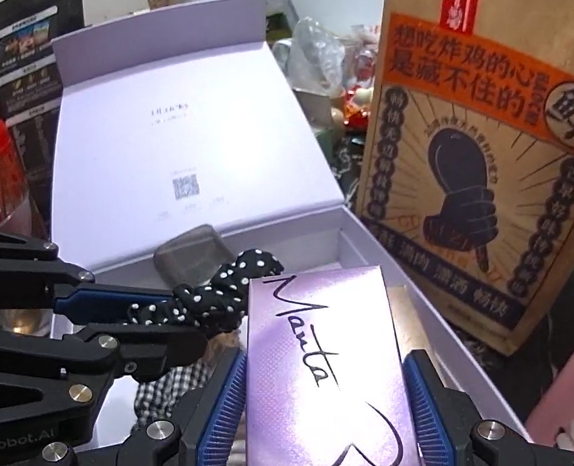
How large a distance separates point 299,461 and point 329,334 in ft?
0.141

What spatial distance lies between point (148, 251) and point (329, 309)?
16.4cm

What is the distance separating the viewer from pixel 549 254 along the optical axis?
175mm

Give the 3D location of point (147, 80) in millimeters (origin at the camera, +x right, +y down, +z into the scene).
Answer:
(-139, -149, 329)

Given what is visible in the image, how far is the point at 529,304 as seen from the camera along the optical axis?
0.643 feet

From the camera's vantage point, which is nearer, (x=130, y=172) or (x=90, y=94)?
(x=130, y=172)

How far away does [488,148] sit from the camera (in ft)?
0.604

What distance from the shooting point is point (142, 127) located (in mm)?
298

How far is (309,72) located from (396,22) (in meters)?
0.240

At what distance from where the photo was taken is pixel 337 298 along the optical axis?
5.07 inches

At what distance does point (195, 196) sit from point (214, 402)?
0.200 m

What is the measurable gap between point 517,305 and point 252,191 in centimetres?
20.1

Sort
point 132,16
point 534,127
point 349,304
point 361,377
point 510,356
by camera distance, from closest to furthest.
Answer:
point 361,377 < point 349,304 < point 534,127 < point 510,356 < point 132,16

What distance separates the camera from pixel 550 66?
134 millimetres

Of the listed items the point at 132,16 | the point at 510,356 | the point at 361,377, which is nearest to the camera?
the point at 361,377

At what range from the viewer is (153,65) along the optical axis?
341mm

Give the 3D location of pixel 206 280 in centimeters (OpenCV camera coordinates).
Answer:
(-4.4, 2.6, 20.2)

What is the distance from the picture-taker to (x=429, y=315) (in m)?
0.199

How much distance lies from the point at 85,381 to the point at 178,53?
0.346m

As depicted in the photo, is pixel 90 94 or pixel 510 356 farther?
pixel 90 94

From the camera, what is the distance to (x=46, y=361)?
3.60 inches

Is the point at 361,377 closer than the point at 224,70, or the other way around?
the point at 361,377

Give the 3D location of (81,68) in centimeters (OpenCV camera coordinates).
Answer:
(-21.4, -17.0, 31.7)
